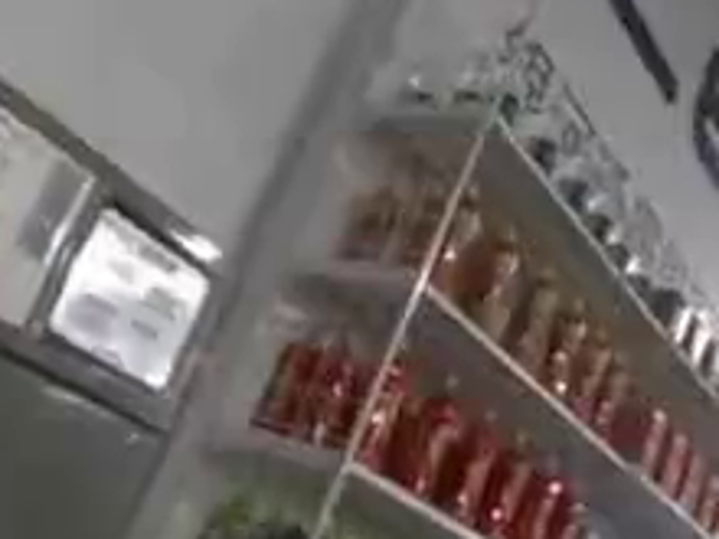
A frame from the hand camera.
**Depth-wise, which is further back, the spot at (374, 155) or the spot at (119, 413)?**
The spot at (374, 155)

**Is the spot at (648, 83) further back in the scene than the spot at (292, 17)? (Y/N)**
Y

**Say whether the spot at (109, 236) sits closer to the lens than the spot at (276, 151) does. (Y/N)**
Y

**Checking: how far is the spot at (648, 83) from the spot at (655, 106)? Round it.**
Around 0.1 m

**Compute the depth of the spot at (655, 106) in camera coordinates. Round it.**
Around 3.3 m

